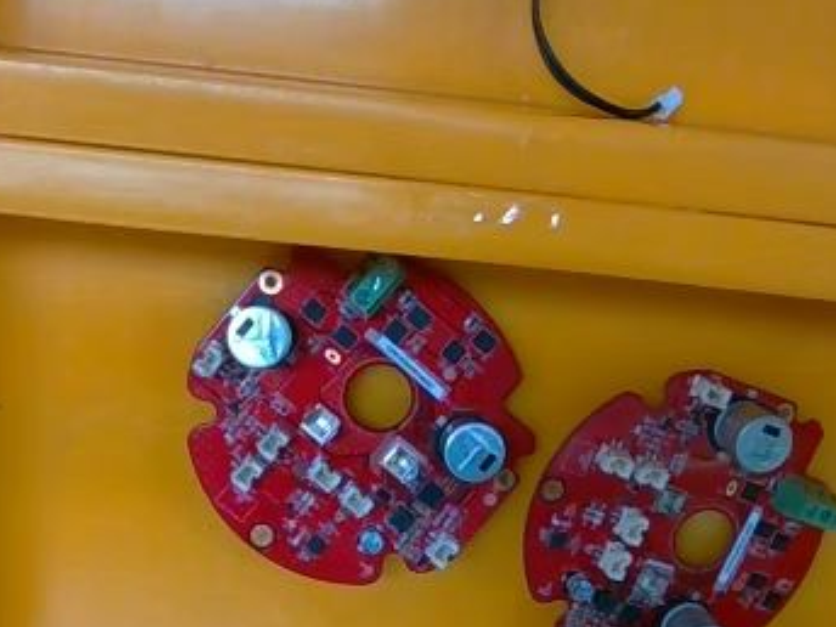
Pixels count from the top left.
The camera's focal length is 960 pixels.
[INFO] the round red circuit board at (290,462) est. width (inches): 3.6
